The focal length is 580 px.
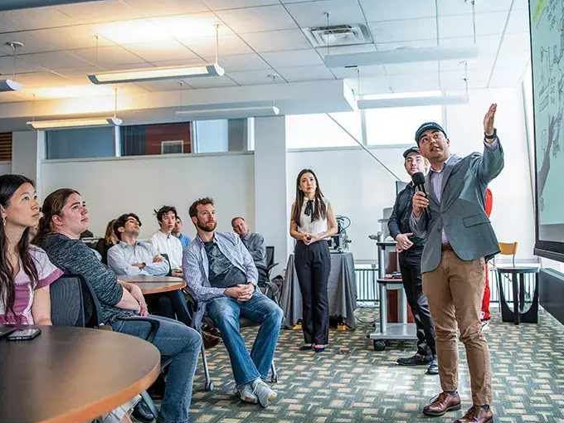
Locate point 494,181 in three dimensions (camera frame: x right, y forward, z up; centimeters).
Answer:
(313, 830, 45)

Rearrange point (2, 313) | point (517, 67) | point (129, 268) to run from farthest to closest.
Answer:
point (517, 67) > point (129, 268) > point (2, 313)

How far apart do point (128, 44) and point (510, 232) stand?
19.0 feet

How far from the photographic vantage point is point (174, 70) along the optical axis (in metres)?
6.04

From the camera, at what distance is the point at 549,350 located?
180 inches

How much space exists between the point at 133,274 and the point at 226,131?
17.7ft

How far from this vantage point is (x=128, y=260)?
4.93 m

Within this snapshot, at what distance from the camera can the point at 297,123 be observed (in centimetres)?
923

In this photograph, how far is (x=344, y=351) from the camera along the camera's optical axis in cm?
478

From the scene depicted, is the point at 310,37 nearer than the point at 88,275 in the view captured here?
No

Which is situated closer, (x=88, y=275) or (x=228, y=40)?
(x=88, y=275)

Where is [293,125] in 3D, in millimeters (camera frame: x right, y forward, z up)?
(183, 9225, 1375)

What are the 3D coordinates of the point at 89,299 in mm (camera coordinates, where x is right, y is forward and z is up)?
(-873, 2657, -401)

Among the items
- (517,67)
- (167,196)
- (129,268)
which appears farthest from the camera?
(167,196)

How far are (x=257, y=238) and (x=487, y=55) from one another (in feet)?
11.8

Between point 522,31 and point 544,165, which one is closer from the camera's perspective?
point 544,165

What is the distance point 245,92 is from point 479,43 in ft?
11.3

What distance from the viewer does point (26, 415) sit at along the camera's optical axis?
3.15 ft

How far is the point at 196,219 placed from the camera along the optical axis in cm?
364

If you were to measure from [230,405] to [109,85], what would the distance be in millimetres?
6265

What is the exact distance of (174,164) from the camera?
9.69 metres

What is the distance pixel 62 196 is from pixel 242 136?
663 centimetres

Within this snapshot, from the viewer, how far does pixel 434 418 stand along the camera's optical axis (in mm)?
2925
